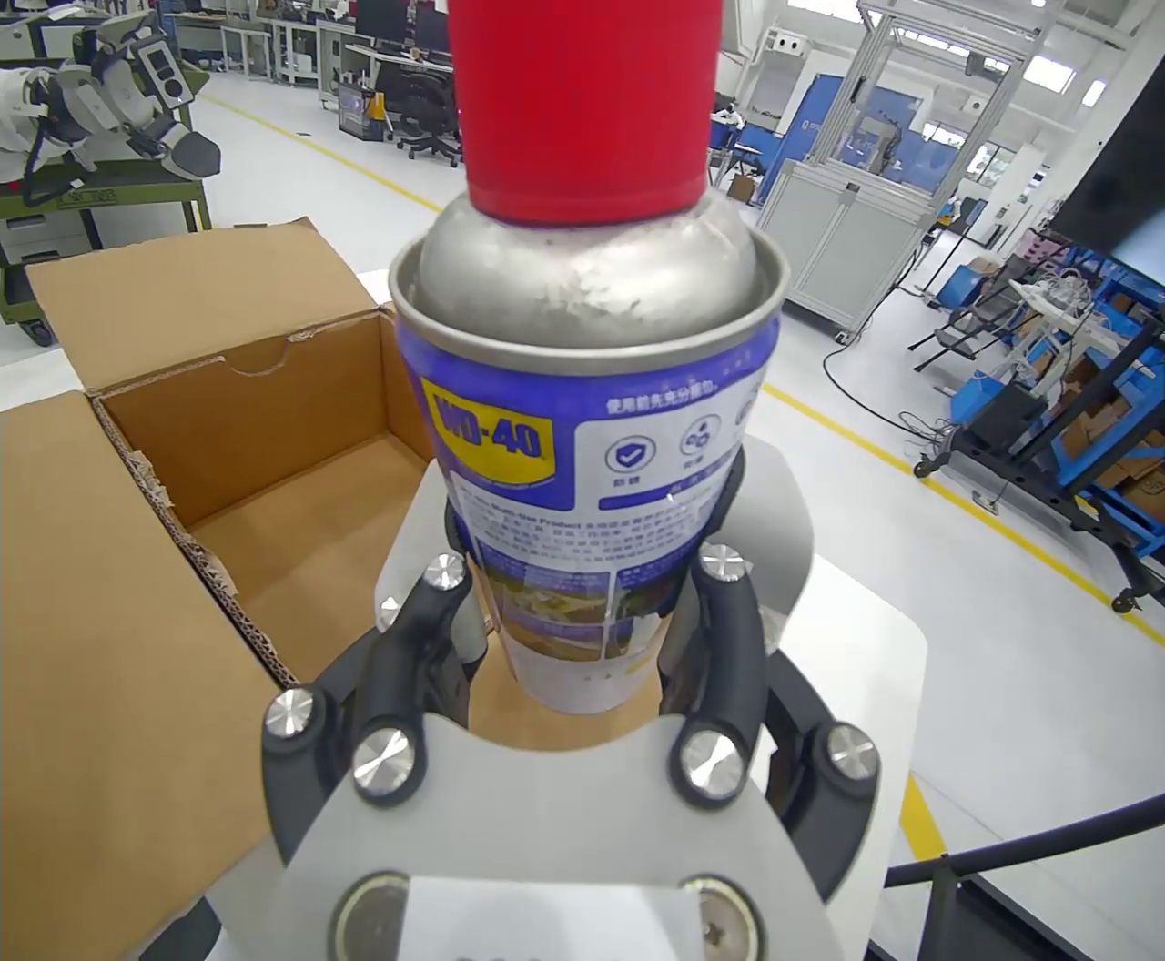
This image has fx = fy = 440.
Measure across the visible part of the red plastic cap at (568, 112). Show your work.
Physical size: about 3.2 cm
Endpoints: (460, 112), (709, 112)
Apparent size = 709 - 460 = 249 px
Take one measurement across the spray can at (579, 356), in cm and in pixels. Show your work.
Physical size: about 5.6 cm
Endpoints: (404, 356), (768, 356)
Apparent size = 768 - 404 = 364 px
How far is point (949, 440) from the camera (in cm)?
192.0
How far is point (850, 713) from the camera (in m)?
0.399
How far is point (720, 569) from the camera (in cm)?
8.5
